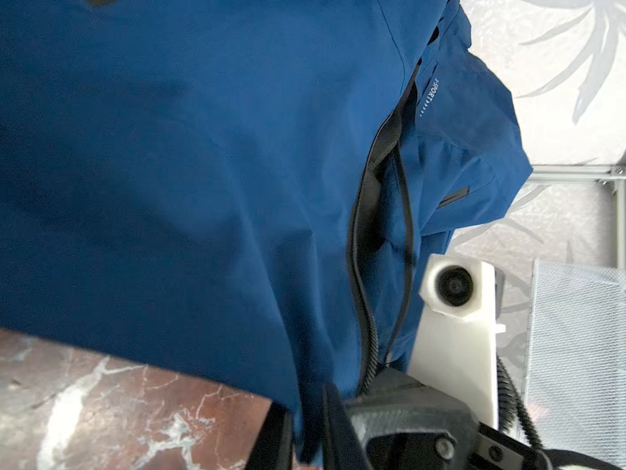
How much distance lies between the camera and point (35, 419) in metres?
0.105

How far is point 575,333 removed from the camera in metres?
0.643

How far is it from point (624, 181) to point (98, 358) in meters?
1.012

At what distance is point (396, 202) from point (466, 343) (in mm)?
169

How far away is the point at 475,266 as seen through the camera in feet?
0.528

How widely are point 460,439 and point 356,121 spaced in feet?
0.592

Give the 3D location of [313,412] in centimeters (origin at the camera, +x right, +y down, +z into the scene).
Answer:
(0.0, 5.0, 9.0)

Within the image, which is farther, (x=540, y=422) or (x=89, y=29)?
(x=540, y=422)

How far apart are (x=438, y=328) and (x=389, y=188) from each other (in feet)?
0.556

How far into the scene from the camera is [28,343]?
101 mm

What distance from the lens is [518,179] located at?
408 mm

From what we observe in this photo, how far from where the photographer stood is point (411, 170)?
312 millimetres

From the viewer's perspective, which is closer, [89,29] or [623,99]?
[89,29]

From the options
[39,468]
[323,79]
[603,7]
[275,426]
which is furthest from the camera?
[603,7]

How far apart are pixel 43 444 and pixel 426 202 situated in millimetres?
346

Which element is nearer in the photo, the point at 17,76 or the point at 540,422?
the point at 17,76

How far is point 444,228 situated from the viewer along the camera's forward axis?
15.99 inches

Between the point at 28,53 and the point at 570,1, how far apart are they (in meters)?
0.697

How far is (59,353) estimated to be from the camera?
0.108 metres

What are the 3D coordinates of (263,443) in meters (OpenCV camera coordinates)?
(-0.012, 0.045, 0.068)

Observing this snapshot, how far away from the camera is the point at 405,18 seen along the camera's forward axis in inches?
10.27

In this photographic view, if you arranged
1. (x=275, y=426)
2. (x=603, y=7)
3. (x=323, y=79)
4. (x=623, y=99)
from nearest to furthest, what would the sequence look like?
1. (x=275, y=426)
2. (x=323, y=79)
3. (x=603, y=7)
4. (x=623, y=99)

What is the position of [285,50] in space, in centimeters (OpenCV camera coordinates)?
(-1.5, -9.3, 15.7)
